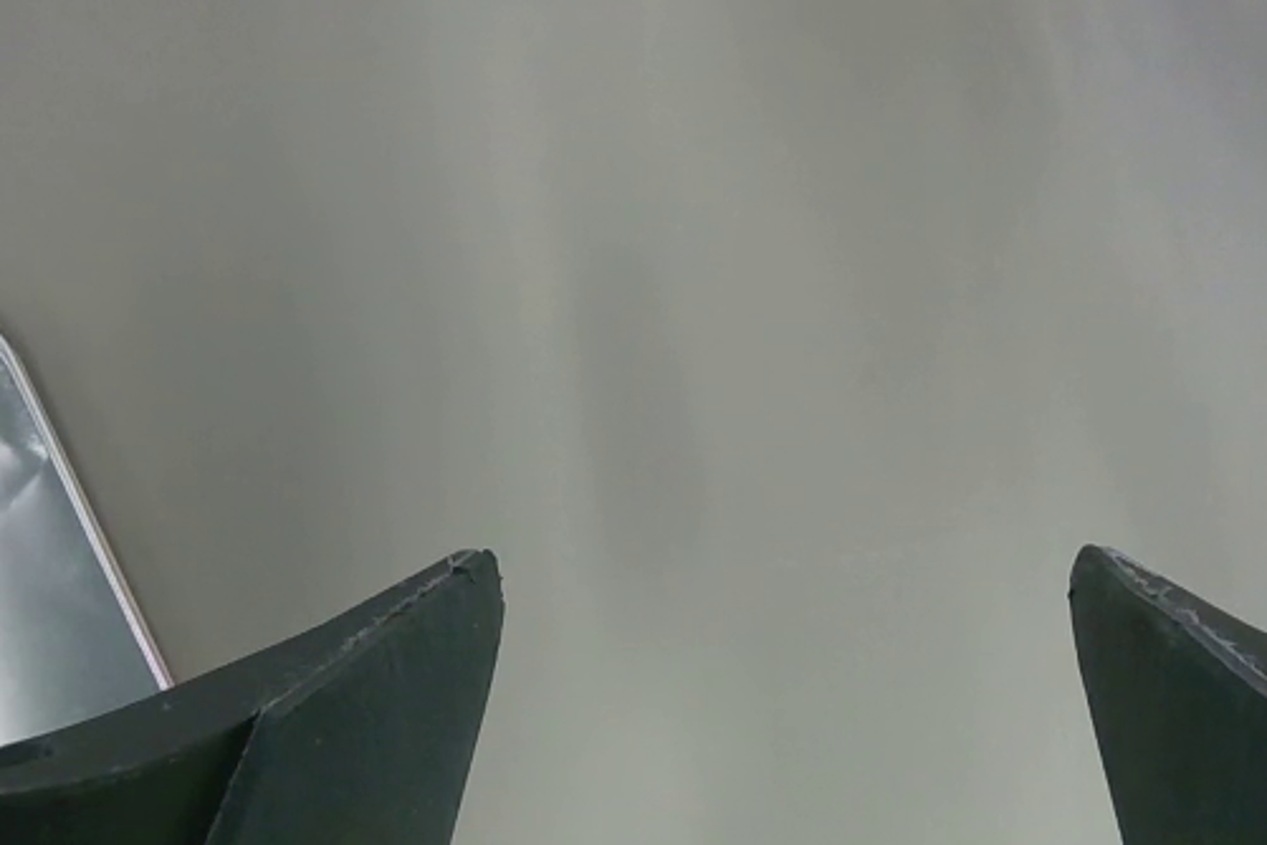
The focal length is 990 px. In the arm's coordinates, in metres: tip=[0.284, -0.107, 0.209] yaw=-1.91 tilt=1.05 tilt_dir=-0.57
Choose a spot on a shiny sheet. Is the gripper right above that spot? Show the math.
Shiny sheet: at (31, 524)
Going straight down, the gripper lands at: (581, 579)
Offset right in the picture ≈ -0.151 m
Offset up in the picture ≈ 0.013 m
Picture right, in the arm's axes = (cos(yaw), sin(yaw)) = (cos(-1.91), sin(-1.91)) = (-0.333, -0.943)
Picture up, in the arm's axes = (-sin(yaw), cos(yaw)) = (0.943, -0.333)
Move = offset right * picture right + offset up * picture up = -0.151 * (-0.333, -0.943) + 0.013 * (0.943, -0.333) = (0.063, 0.138) m
Target = tip + move = (0.284, -0.107) + (0.063, 0.138) = (0.347, 0.031) m
Length of the move = sqrt(0.063^2 + 0.138^2) = 0.152 m
Lined up (within 0.02 m)? 0.152 >= 0.02, so no
